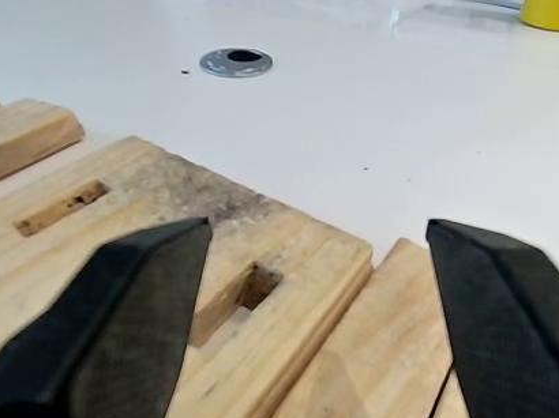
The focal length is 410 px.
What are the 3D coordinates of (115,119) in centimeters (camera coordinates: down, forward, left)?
(-5.7, 27.1, 10.4)

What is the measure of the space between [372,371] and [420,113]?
0.22 m

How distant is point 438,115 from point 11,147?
0.841 ft

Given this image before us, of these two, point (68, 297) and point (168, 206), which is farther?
point (168, 206)

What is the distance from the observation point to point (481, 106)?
29.4cm

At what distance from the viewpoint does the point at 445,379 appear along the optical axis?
114mm

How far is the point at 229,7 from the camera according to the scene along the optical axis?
485 mm

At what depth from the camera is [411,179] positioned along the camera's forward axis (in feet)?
0.73

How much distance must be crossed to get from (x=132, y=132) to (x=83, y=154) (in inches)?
1.26

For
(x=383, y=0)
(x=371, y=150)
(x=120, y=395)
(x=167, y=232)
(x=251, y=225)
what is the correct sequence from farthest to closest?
(x=383, y=0) > (x=371, y=150) > (x=251, y=225) > (x=167, y=232) > (x=120, y=395)

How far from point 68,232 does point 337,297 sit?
0.10 metres

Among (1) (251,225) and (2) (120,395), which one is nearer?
(2) (120,395)

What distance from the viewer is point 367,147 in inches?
9.76

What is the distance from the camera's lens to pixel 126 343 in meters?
0.07

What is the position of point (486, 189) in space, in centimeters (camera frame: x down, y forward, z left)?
(-1.0, 21.6, -11.1)

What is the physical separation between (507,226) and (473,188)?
31 millimetres

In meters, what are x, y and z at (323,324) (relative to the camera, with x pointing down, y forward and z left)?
(0.035, 0.125, -0.014)

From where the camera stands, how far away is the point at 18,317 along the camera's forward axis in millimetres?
130

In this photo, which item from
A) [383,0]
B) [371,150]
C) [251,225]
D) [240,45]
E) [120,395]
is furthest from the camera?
[383,0]

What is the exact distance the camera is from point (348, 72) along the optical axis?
34.0 centimetres

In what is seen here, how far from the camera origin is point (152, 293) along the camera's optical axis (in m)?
0.07

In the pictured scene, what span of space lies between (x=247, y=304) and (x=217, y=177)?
64mm

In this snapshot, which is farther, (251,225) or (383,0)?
(383,0)
